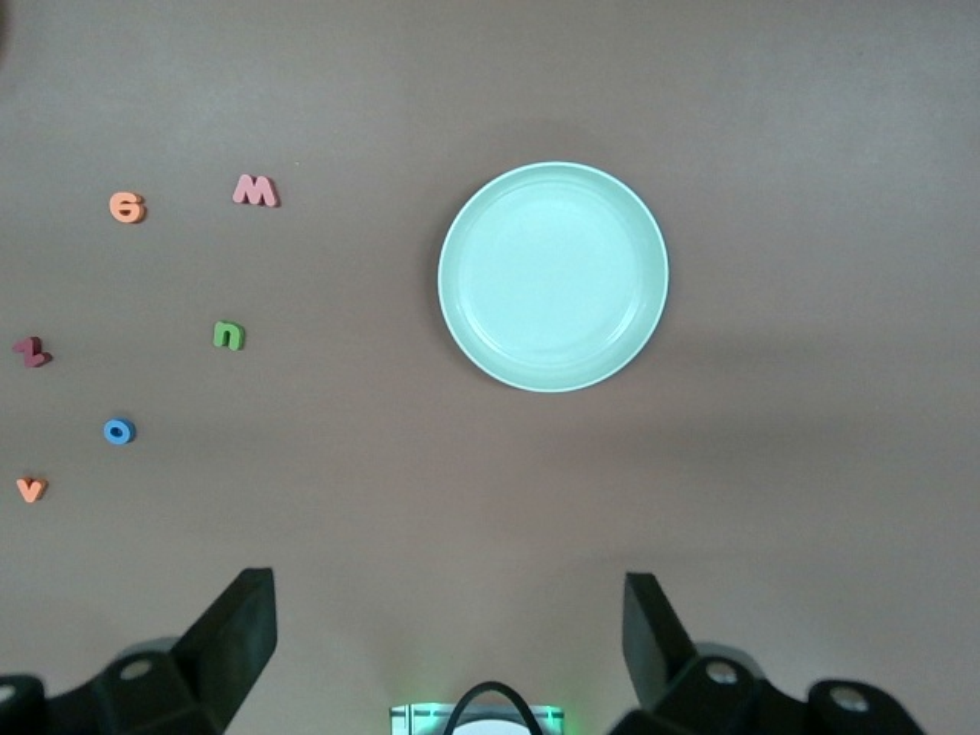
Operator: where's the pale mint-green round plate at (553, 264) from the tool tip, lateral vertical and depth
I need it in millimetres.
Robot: right: 67 millimetres, up: 111 millimetres, forward: 377 millimetres
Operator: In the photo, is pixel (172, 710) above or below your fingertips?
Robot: below
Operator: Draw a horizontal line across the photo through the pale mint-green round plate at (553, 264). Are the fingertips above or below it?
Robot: below
